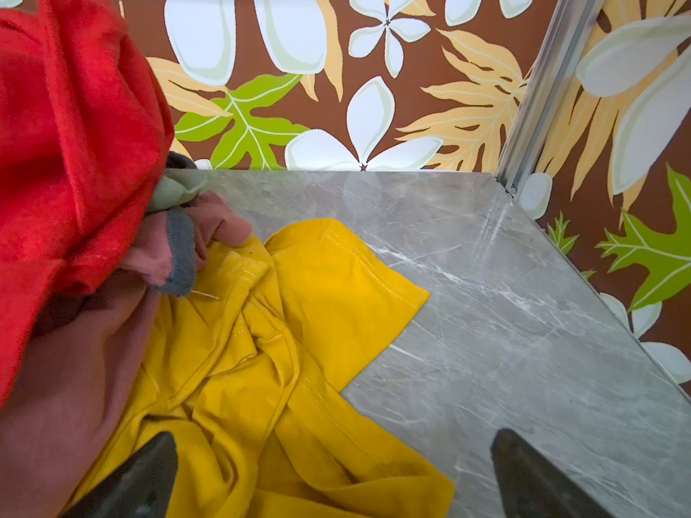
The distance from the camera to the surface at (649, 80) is 31.5 centimetres.
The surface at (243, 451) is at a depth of 15.1 centimetres.
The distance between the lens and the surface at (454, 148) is 48.4 centimetres.
